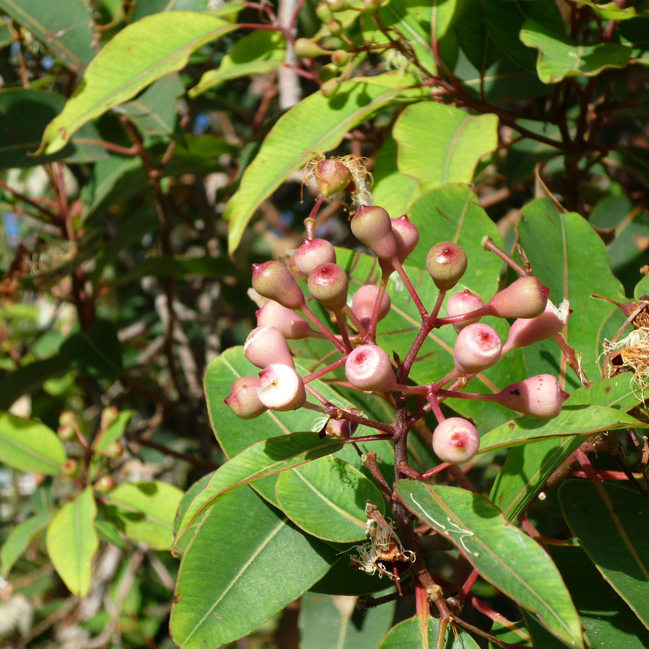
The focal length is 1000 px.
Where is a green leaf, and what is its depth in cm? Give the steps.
Pixel: (311, 137)
Edges: (230, 205), (399, 72)
Size in pixels = √((399 - 230)² + (205 - 72)²) = 215 px
Real size ≈ 7.6 cm
Distance = focal length · real size / size in pixels = 1000 · 7.6 / 215 = 35.3 cm
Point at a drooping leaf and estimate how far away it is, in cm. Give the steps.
Pixel: (133, 66)
Edges: (38, 151), (209, 15)
Size in pixels = √((209 - 38)² + (151 - 15)²) = 218 px
Real size ≈ 8.1 cm
Distance = focal length · real size / size in pixels = 1000 · 8.1 / 218 = 37.2 cm
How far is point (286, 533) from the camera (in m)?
0.294
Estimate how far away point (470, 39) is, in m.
0.384
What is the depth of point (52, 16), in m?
0.429
